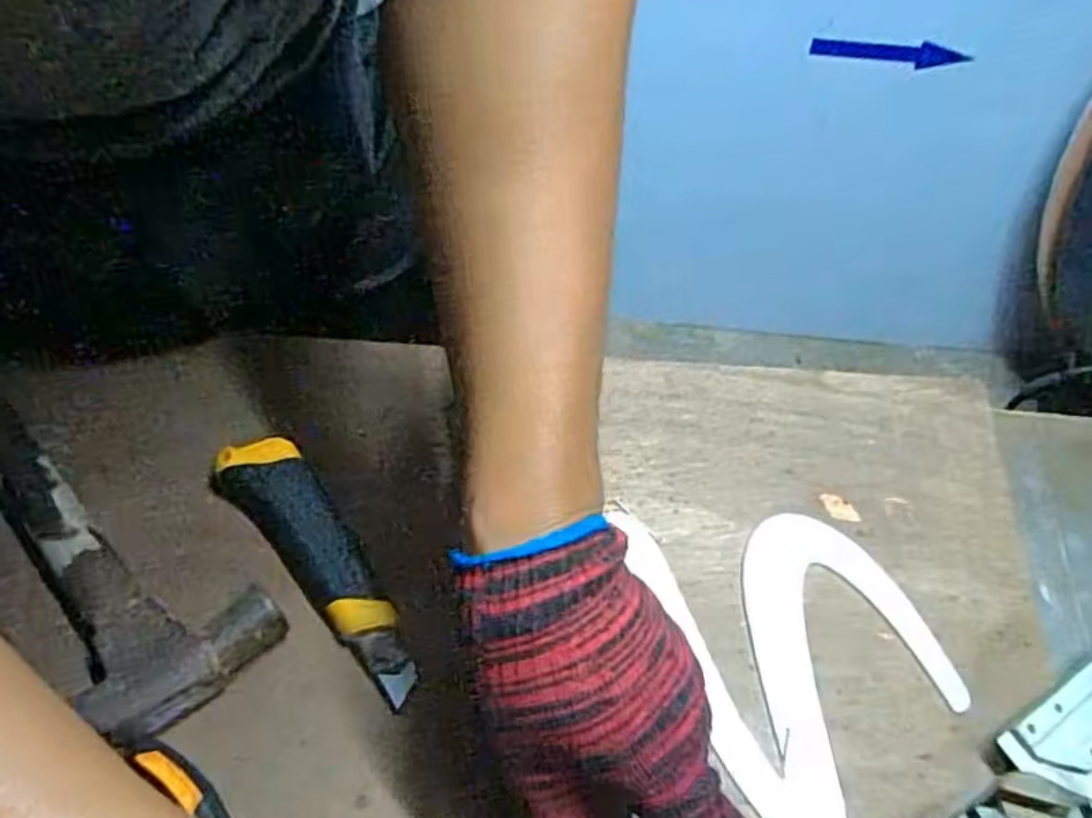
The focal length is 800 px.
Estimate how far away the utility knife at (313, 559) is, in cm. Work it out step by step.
Edge pixels: (224, 447), (416, 684)
Real size parallel to the image plane ≈ 15.3 cm
Size in the image = √((416 - 224)² + (684 - 447)²) = 305 px
Distance = focal length × real size / size in the image = 800 × 15.3 / 305 = 40.1 cm
